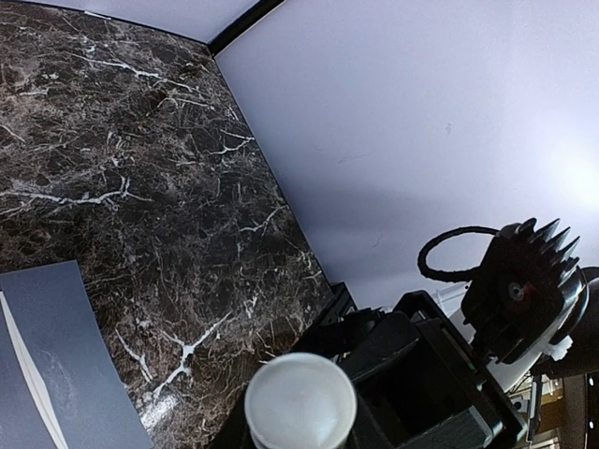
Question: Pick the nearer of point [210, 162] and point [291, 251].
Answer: point [210, 162]

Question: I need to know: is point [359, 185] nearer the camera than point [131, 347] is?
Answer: no

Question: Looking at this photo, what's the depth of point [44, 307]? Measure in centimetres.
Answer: 24.2

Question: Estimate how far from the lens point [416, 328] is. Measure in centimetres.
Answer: 14.2

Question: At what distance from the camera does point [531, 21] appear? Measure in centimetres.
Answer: 45.9

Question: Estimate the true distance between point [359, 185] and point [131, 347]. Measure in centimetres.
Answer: 58.3

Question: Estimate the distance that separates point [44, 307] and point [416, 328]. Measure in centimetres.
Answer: 31.9

